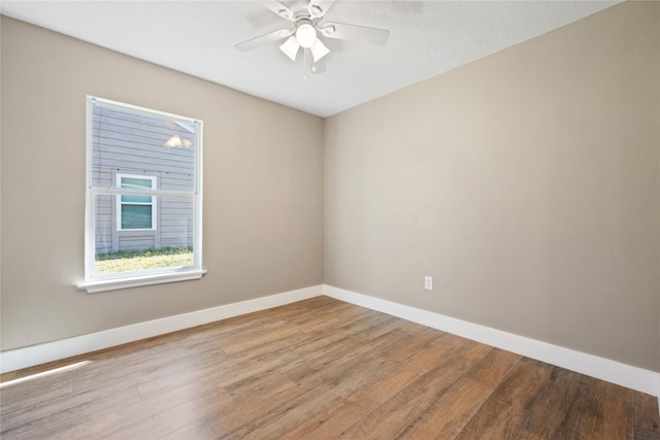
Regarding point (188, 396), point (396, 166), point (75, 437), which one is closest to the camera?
point (75, 437)

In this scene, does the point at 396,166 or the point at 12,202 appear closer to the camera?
the point at 12,202

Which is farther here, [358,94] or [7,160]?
[358,94]

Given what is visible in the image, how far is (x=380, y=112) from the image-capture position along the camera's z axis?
318 cm

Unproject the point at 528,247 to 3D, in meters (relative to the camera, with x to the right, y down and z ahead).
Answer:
(1.52, 0.21, 2.16)

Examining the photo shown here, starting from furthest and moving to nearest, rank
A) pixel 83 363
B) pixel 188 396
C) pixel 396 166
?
pixel 396 166 > pixel 83 363 > pixel 188 396

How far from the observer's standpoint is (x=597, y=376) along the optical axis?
1.86m

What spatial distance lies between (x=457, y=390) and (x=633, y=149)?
1.85 metres

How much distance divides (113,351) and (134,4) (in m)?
2.50

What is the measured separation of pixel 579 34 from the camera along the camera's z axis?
193 centimetres

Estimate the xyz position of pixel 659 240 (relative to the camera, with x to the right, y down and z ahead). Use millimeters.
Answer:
(1951, 122, 1664)

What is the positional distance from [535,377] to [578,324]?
0.48 m

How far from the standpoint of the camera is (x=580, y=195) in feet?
6.34

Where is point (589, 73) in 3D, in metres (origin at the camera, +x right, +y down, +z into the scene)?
(1.75, -0.99, 1.90)

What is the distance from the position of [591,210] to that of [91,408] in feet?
10.8

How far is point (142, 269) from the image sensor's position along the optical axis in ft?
8.44

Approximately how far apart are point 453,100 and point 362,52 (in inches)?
37.6

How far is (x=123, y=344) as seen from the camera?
232 cm

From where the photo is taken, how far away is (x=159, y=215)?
8.66ft

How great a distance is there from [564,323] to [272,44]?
3.00 meters

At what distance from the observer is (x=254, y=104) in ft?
10.3

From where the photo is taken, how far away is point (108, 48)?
2266 mm
